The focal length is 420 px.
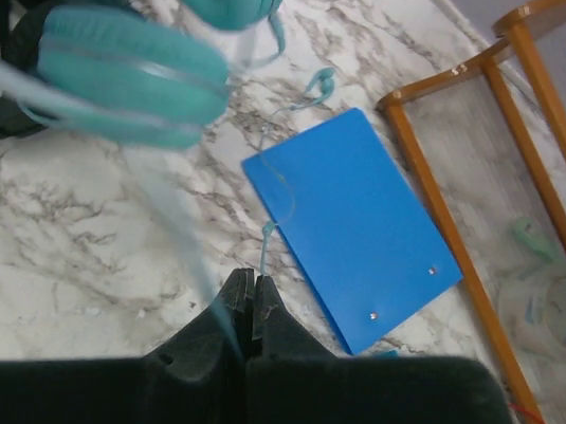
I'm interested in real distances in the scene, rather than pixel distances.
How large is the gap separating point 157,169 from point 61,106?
0.229 metres

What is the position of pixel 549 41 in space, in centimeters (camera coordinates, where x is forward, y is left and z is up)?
(39.0, -24.6, 15.7)

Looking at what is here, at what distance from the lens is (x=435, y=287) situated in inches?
17.82

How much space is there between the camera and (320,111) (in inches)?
18.60

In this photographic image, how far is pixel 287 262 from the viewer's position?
42.6 cm

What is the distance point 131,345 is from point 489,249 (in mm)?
424

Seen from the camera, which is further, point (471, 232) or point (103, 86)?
point (471, 232)

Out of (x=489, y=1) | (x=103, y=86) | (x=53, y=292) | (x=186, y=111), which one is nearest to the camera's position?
(x=103, y=86)

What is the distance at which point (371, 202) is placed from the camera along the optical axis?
1.503 feet

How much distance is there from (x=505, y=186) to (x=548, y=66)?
0.620ft

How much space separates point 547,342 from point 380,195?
0.239 metres

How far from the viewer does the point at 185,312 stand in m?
0.384

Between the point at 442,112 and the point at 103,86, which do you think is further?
the point at 442,112

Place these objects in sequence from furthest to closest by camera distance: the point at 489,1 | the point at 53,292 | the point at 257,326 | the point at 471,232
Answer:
the point at 489,1 > the point at 471,232 > the point at 53,292 > the point at 257,326

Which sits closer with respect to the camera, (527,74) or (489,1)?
(527,74)

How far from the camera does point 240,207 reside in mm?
421

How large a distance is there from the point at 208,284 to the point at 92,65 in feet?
0.839

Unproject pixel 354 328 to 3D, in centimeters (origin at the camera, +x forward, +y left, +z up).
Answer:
(41.5, -7.2, -11.7)

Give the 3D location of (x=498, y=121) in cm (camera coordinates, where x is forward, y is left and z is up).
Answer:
(55.6, -28.5, 12.0)

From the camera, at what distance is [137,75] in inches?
7.24

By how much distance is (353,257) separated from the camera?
43.6 cm

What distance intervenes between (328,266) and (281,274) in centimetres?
4.8

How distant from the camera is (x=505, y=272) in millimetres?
513
